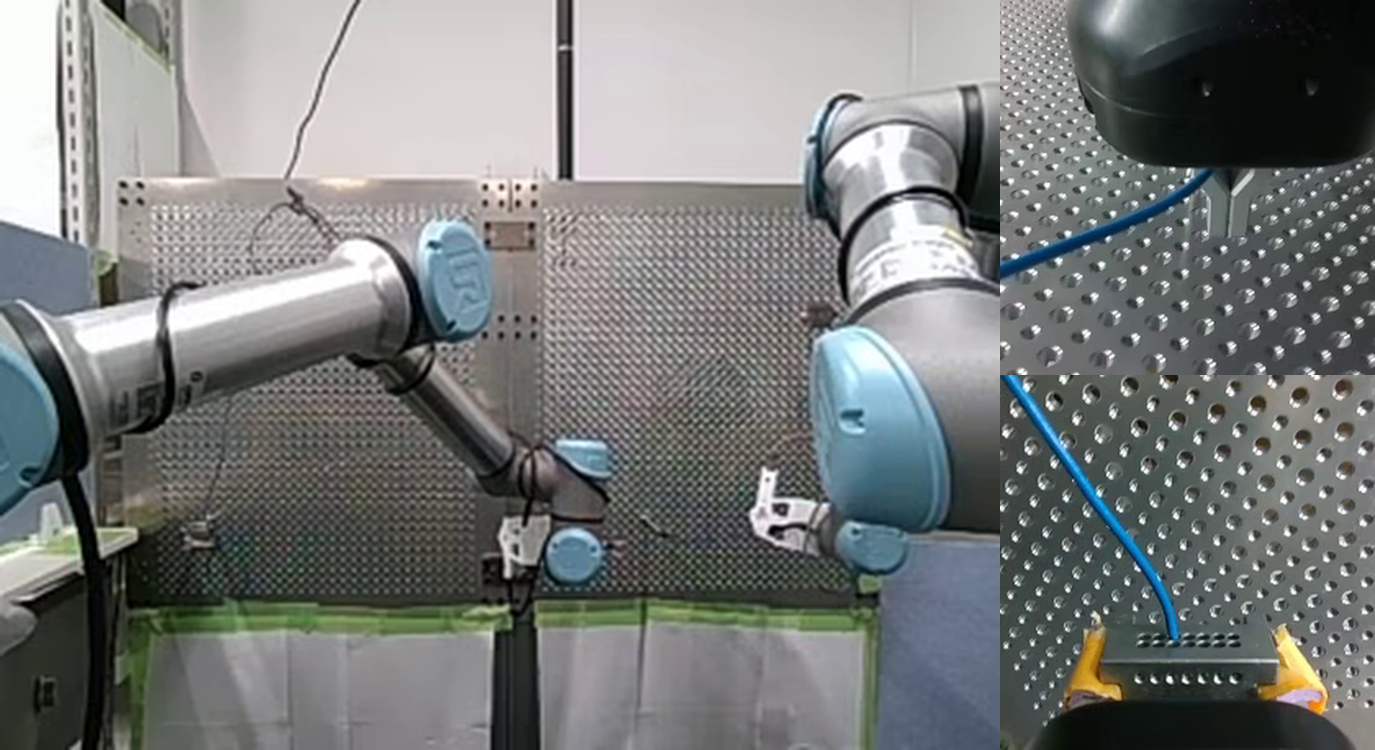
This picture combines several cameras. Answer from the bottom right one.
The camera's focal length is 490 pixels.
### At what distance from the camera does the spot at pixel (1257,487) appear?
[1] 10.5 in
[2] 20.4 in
[1]

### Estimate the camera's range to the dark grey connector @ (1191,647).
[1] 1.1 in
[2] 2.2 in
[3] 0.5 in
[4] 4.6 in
[4]

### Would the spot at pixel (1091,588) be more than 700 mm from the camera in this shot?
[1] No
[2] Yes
[1]

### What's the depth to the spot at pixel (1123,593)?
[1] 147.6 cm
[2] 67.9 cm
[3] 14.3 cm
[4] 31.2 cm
[4]

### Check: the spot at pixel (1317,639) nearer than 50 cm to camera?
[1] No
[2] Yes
[2]

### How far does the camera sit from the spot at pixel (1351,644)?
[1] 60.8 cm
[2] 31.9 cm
[2]

